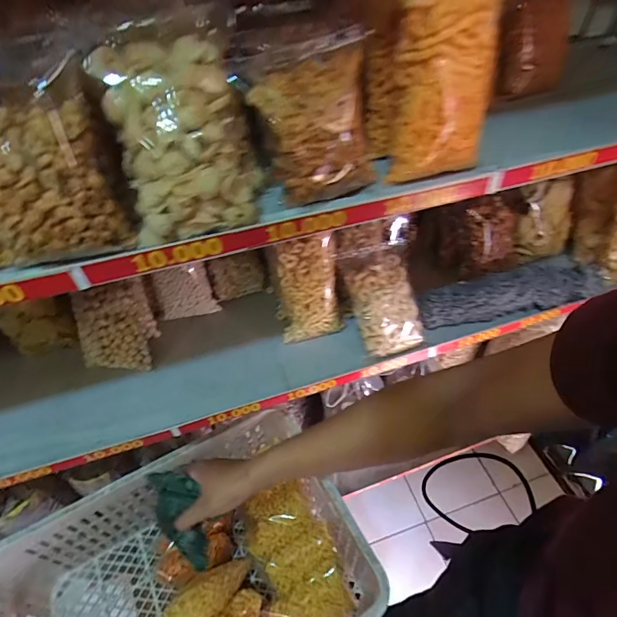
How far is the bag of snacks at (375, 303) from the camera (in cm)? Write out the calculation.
Edges: (367, 253), (397, 354)
True size ≈ 19.3 cm
Size in pixels = √((397 - 367)² + (354 - 253)²) = 105 px
Focal length ≈ 380 px
Depth = focal length × true size / size in pixels = 380 × 19.3 / 105 = 69.8 cm
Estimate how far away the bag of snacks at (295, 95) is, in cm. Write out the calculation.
Edges: (296, 13), (311, 203)
True size ≈ 19.6 cm
Size in pixels = √((311 - 296)² + (203 - 13)²) = 191 px
Depth = focal length × true size / size in pixels = 380 × 19.6 / 191 = 39.0 cm
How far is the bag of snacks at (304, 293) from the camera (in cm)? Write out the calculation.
Edges: (298, 239), (317, 337)
True size ≈ 18.2 cm
Size in pixels = √((317 - 298)² + (337 - 239)²) = 100 px
Depth = focal length × true size / size in pixels = 380 × 18.2 / 100 = 69.2 cm
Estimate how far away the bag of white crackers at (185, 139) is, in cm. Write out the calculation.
Edges: (147, 40), (207, 234)
True size ≈ 20.6 cm
Size in pixels = √((207 - 147)² + (234 - 40)²) = 203 px
Depth = focal length × true size / size in pixels = 380 × 20.6 / 203 = 38.6 cm
